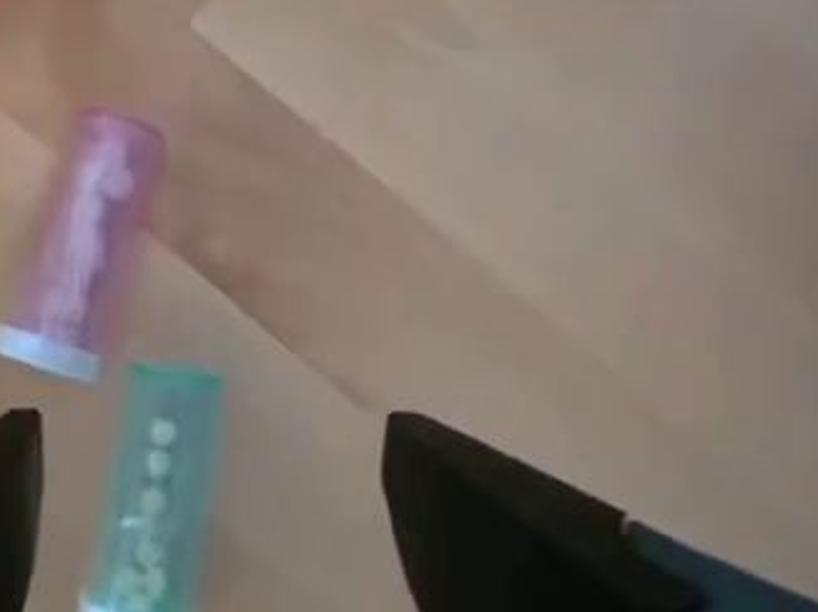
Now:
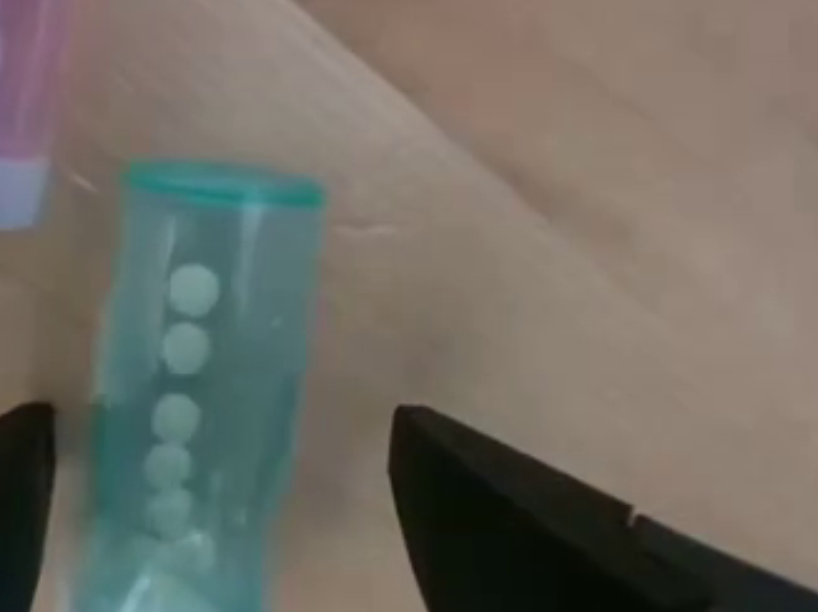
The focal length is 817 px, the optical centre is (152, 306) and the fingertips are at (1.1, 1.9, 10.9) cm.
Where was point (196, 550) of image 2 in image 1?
[155, 579]
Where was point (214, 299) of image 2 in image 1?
[173, 437]
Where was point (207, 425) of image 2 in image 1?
[167, 507]
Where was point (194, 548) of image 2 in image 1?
[154, 577]
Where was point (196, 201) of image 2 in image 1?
[165, 380]
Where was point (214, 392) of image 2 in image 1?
[172, 489]
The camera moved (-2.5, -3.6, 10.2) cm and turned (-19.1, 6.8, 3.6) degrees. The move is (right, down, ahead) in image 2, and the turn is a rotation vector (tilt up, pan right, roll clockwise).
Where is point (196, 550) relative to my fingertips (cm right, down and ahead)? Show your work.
In image 1: (155, 579)
Lens distortion: small
With the camera's turn undone = (155, 579) rotated by (19.1, -6.8, -3.6) degrees = (67, 300)
Shift in y = 300 - 550 = -250 px
Pixels from centre = 300 - 306 = -6 px
Depth = (focal length * move down - pixels from centre * move ahead) / shift = (817 * (-3.6) - (-6) * 10.2) / (-250) = (-2941.2 - (-61.2)) / (-250) = -2880 / (-250) = 11.5 cm
Right of the camera = (x - centre x) * depth / focal length = (196 - 152) * 11.5 / 817 = 0.6 cm
Down from the camera = (y - centre y) * depth / focal length = (550 - 306) * 11.5 / 817 = 3.4 cm
Offset = (right, down, depth) - fingertips = (0.6, 3.4, 11.5) - (1.1, 1.9, 10.9) = (-0.5, 1.5, 0.6) cm
Between the fingers? maybe
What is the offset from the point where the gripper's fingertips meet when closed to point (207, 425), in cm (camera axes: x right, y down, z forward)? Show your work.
In image 1: (167, 507)
Lens distortion: small
With the camera's turn undone = (167, 507) rotated by (19.1, -6.8, -3.6) degrees = (74, 232)
Shift in y = 232 - 425 = -193 px
Pixels from centre = 232 - 306 = -74 px
Depth = (focal length * move down - pixels from centre * move ahead) / shift = (817 * (-3.6) - (-74) * 10.2) / (-193) = (-2941.2 - (-754.8)) / (-193) = -2186.4 / (-193) = 11.3 cm
Right of the camera = (x - centre x) * depth / focal length = (207 - 152) * 11.3 / 817 = 0.8 cm
Down from the camera = (y - centre y) * depth / focal length = (425 - 306) * 11.3 / 817 = 1.6 cm
Offset = (right, down, depth) - fingertips = (0.8, 1.6, 11.3) - (1.1, 1.9, 10.9) = (-0.3, -0.3, 0.4) cm
Between the fingers? yes
